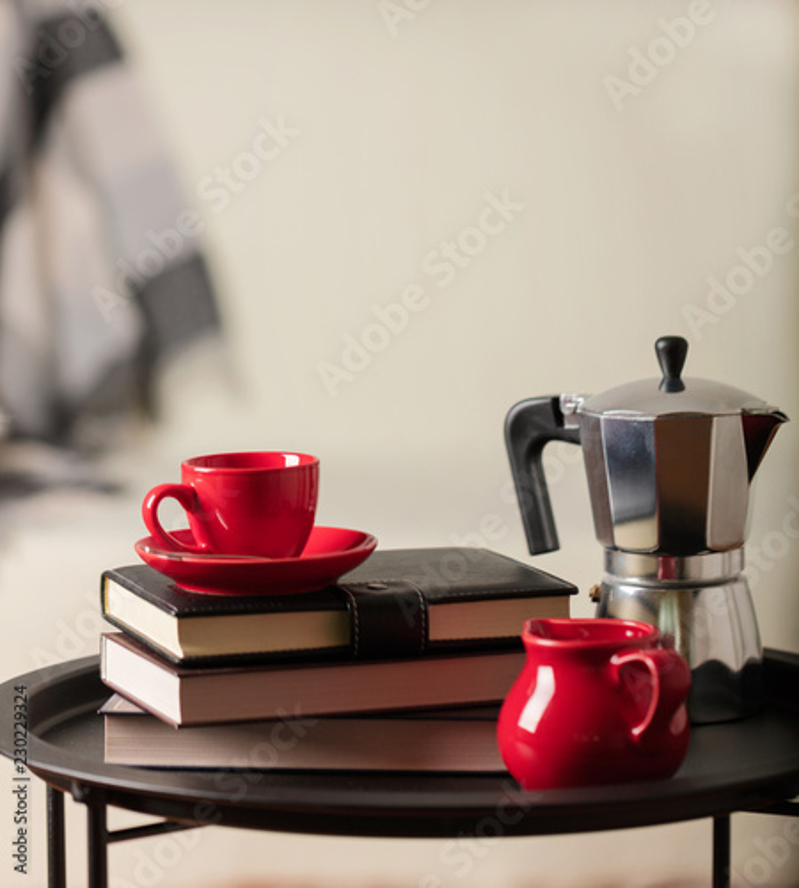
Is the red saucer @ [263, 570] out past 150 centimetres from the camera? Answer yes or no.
no
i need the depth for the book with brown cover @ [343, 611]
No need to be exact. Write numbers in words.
ninety-two centimetres
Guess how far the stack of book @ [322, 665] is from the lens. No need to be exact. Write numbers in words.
ninety-one centimetres
